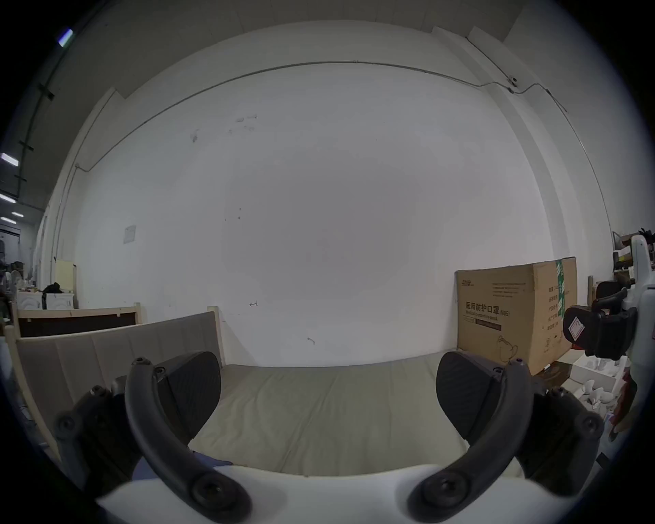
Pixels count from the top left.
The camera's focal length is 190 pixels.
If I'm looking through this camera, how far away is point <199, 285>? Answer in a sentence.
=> In this image, the depth of point <199, 285> is roughly 112.7 cm.
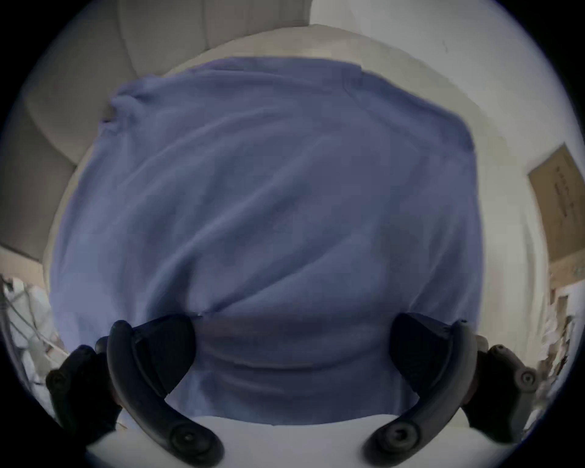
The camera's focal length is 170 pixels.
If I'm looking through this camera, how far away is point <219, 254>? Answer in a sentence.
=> In this image, the depth of point <219, 254> is roughly 9.3 cm.
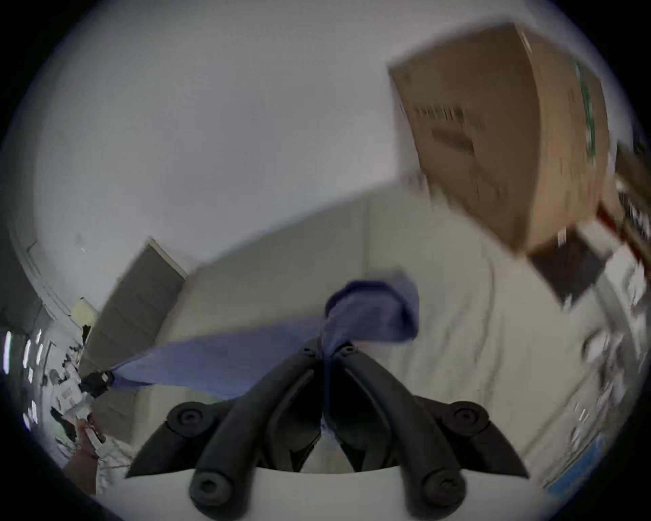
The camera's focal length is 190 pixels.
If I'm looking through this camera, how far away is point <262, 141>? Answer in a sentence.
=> In this image, the depth of point <262, 141> is roughly 65.1 cm.
